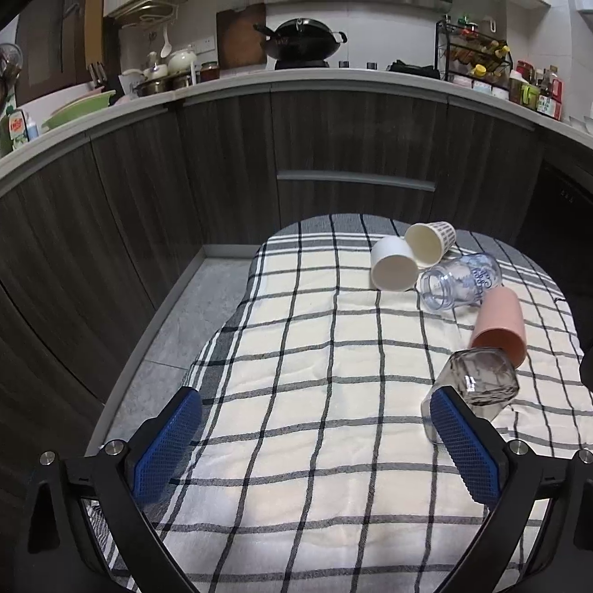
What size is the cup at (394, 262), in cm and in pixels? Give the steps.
Real span ≈ 7.9 cm
Endpoints: (394, 290), (395, 236)
Apparent span = sqrt((395 - 394)^2 + (290 - 236)^2) = 54 px
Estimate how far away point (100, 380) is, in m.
0.624
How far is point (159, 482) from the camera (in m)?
0.063
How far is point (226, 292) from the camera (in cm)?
111.5
